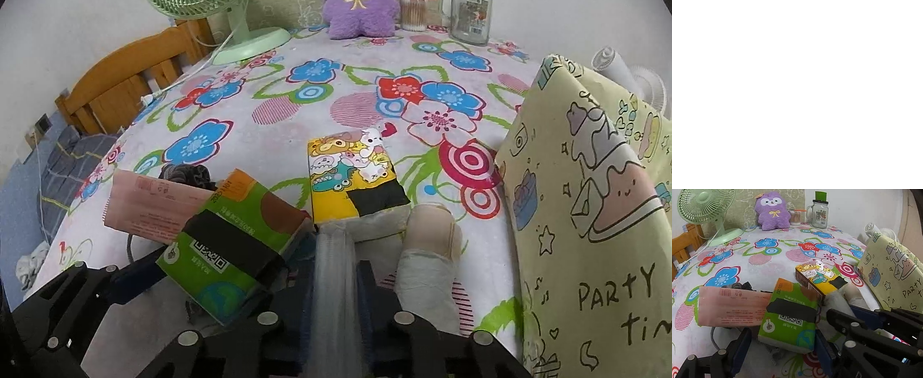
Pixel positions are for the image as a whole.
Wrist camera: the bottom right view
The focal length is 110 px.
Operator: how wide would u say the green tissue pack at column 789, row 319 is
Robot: around 5.0 cm
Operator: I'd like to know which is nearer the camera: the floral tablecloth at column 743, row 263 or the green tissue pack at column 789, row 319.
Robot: the green tissue pack
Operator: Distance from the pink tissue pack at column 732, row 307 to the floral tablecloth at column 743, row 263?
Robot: around 15.9 cm
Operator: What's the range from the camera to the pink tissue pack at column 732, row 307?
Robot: around 10.4 cm
